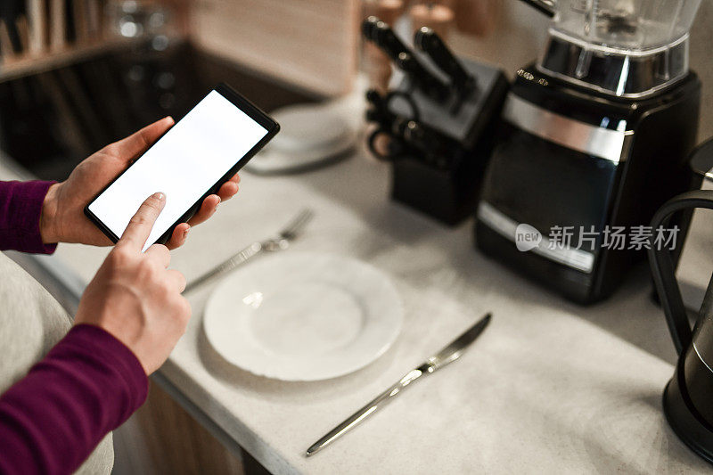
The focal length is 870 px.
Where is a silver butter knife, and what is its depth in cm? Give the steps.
Pixel: (403, 382)
Opposite edges: (307, 455), (490, 315)
Apparent span = √((490 − 307)² + (455 − 315)²) = 230 px
True span ≈ 19.1 cm
Distance from the camera = focal length × true span / apparent span = 870 × 19.1 / 230 = 72.2 cm
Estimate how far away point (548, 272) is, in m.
0.793
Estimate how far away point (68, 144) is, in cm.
109.3
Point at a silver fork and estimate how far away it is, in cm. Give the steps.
Pixel: (257, 249)
Opposite edges: (184, 291), (313, 215)
Apparent span = √((313 − 184)² + (291 − 215)²) = 150 px
True span ≈ 15.0 cm
Distance from the camera = focal length × true span / apparent span = 870 × 15.0 / 150 = 87.0 cm
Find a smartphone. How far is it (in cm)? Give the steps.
Pixel: (185, 164)
Opposite edges: (102, 230), (258, 109)
Apparent span = √((258 − 102)² + (230 − 109)²) = 197 px
True span ≈ 16.3 cm
Distance from the camera = focal length × true span / apparent span = 870 × 16.3 / 197 = 72.0 cm
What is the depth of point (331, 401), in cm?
70.0
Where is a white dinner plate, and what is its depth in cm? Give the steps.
Pixel: (303, 316)
Opposite edges: (203, 320), (403, 311)
Apparent span = √((403 − 203)² + (320 − 311)²) = 200 px
True span ≈ 17.6 cm
Distance from the camera = focal length × true span / apparent span = 870 × 17.6 / 200 = 76.6 cm
